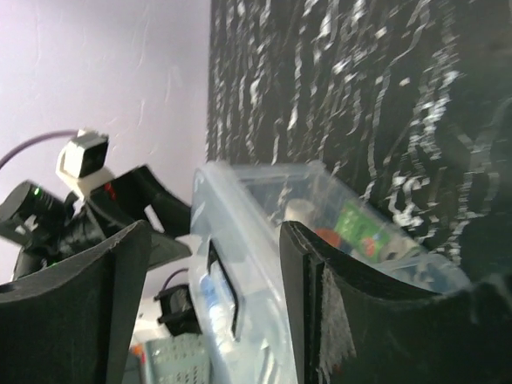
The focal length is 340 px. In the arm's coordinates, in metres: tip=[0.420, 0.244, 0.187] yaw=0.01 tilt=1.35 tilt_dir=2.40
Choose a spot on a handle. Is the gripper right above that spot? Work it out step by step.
Handle: at (214, 257)
Where the gripper would land: (486, 203)
Gap right in the picture ≈ -0.129 m
Gap up in the picture ≈ -0.063 m
Picture right, in the arm's axes = (cos(yaw), sin(yaw)) = (cos(0.01), sin(0.01)) = (1.000, 0.010)
Picture up, in the arm's axes = (-sin(yaw), cos(yaw)) = (-0.010, 1.000)
Move = gap right × picture right + gap up × picture up = -0.129 × (1.000, 0.010) + (-0.063) × (-0.010, 1.000) = (-0.128, -0.064) m
Goal = tip + move = (0.420, 0.244) + (-0.128, -0.064) = (0.292, 0.180) m
Distance to move = √((-0.128)² + (-0.064)²) = 0.143 m
Lined up (within 0.02 m)? 0.143 ≥ 0.02, so no
